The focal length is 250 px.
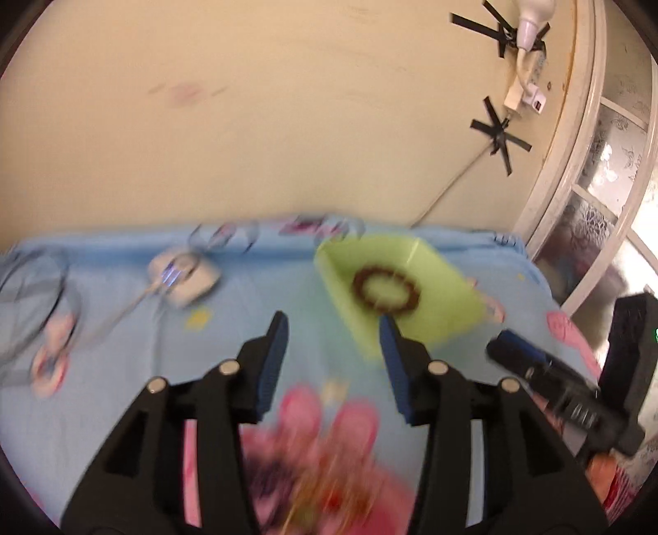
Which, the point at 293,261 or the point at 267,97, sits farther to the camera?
the point at 293,261

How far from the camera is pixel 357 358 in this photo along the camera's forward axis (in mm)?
248

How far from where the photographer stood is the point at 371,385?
0.225 m

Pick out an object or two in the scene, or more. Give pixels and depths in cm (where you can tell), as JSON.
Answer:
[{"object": "light green tray", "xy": [444, 305], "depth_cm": 31.9}, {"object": "beige wall", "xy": [288, 124], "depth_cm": 26.9}, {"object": "brown beaded bracelet", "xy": [385, 290]}]

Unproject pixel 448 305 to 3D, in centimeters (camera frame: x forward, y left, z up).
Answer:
(31.5, -15.7, -5.8)

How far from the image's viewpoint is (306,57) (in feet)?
0.714

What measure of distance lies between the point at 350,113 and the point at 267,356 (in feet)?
0.983

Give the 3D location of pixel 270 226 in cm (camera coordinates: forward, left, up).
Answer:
(31.9, 7.9, 4.6)

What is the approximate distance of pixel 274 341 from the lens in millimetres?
94

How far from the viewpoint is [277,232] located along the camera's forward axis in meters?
0.318

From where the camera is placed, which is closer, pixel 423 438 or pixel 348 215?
pixel 423 438

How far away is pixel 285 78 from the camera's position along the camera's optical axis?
0.229 m

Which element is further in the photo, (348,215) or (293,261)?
(348,215)

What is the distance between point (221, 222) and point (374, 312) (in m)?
0.229

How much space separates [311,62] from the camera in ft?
0.735

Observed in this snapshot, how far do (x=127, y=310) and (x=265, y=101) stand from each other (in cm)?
28.6

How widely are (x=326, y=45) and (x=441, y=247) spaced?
1.236 ft

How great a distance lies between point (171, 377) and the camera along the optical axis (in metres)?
0.181
